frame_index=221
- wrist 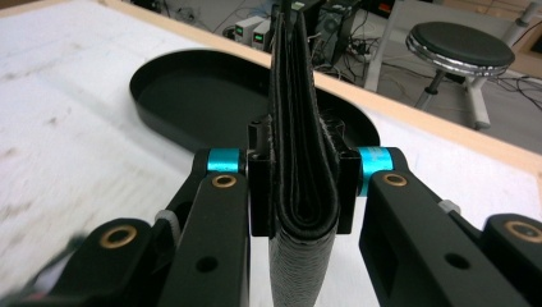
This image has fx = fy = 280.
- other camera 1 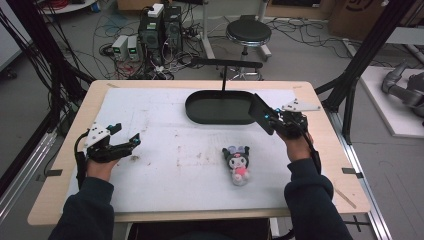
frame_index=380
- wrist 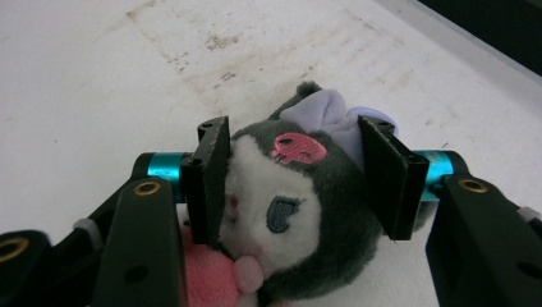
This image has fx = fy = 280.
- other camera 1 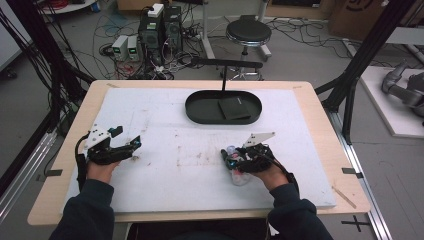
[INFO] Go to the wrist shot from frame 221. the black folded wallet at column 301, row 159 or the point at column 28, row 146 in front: The black folded wallet at column 301, row 159
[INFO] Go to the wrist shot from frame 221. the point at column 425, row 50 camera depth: 34.9 inches
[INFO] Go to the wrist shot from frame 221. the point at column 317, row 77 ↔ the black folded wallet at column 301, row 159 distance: 15.3 inches
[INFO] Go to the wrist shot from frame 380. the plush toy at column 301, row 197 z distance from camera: 3.3 inches
